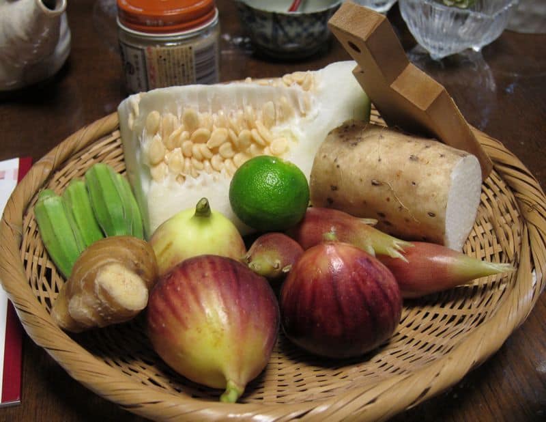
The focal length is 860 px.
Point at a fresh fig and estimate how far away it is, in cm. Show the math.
Location: (213, 321)
Edges: (178, 264), (250, 379)
Size in the image = √((250 − 178)² + (379 − 264)²) = 136 px
Actual size ≈ 5.9 cm
Depth = focal length × actual size ÷ size in the image = 860 × 5.9 ÷ 136 = 37.3 cm
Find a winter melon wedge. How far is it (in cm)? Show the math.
Location: (228, 134)
Edges: (126, 167), (362, 89)
Size in the image = √((362 − 126)² + (167 − 89)²) = 249 px
Actual size ≈ 13.9 cm
Depth = focal length × actual size ÷ size in the image = 860 × 13.9 ÷ 249 = 48.0 cm
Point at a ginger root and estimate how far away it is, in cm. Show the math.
Location: (107, 285)
Edges: (59, 326), (149, 246)
Size in the image = √((149 − 59)² + (326 − 246)²) = 120 px
Actual size ≈ 5.4 cm
Depth = focal length × actual size ÷ size in the image = 860 × 5.4 ÷ 120 = 38.7 cm
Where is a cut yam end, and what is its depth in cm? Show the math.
Location: (463, 201)
Edges: (454, 249), (471, 155)
Size in the image = √((471 − 454)² + (249 − 155)²) = 96 px
Actual size ≈ 4.9 cm
Depth = focal length × actual size ÷ size in the image = 860 × 4.9 ÷ 96 = 43.9 cm
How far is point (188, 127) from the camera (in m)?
0.475
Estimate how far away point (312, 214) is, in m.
0.458
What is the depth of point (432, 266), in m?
0.426
